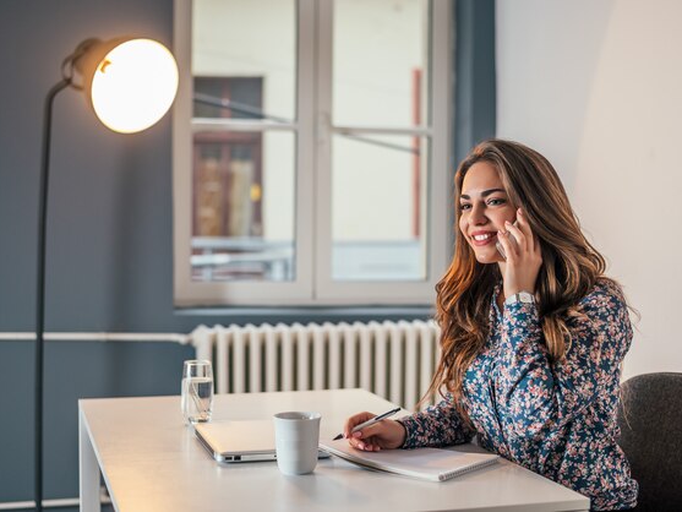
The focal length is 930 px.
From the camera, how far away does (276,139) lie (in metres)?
3.53

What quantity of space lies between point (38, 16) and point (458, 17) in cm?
155

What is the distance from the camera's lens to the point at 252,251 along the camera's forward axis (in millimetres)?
3586

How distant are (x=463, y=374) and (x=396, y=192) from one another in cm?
194

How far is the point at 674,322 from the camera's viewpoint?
7.80 feet

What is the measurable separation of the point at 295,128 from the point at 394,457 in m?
2.09

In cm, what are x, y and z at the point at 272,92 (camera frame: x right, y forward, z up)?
(-26, 352, 62)

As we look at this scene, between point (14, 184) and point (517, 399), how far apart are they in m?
2.09

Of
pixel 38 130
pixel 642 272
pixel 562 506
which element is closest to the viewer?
pixel 562 506

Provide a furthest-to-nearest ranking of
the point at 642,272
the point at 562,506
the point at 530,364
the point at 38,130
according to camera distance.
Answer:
the point at 38,130 > the point at 642,272 > the point at 530,364 > the point at 562,506

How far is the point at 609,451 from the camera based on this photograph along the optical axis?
1674 millimetres

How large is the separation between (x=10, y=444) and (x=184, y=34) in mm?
1555

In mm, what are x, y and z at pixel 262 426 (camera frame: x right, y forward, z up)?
(-149, 1766, -325)

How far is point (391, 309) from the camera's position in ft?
11.5

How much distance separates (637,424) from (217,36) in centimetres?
223

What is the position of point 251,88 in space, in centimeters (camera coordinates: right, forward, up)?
(-34, 349, 63)

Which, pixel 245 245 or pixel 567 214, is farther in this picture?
pixel 245 245

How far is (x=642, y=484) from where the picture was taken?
73.5 inches

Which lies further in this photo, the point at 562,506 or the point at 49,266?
the point at 49,266

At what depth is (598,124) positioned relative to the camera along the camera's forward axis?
9.03ft

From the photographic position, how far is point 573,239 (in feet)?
5.89

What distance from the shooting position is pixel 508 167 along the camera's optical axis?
1818mm

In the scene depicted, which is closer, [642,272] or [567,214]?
[567,214]
